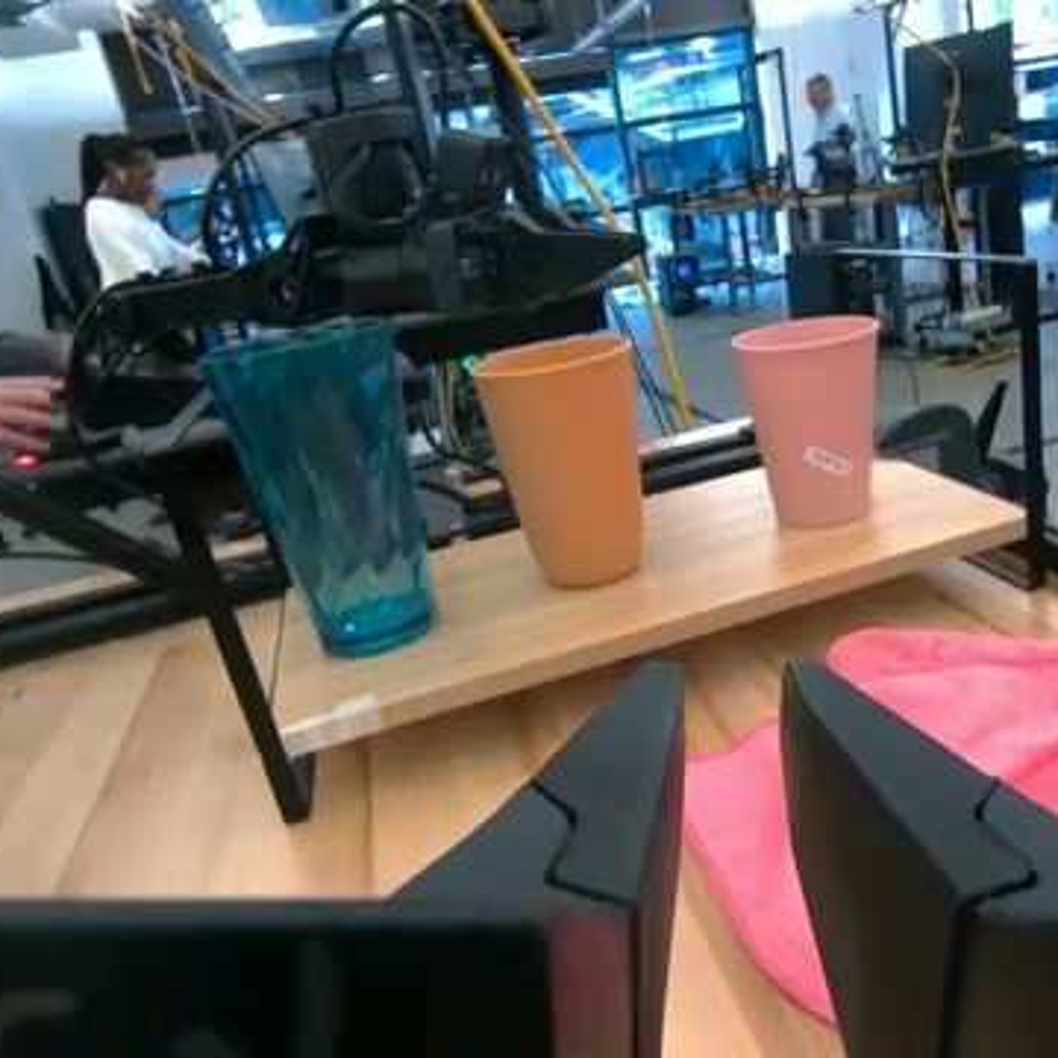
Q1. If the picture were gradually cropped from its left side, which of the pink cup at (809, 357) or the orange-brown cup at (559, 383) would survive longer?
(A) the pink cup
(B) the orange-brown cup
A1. (A)

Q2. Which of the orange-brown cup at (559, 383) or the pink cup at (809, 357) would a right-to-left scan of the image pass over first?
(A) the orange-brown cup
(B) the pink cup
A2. (B)

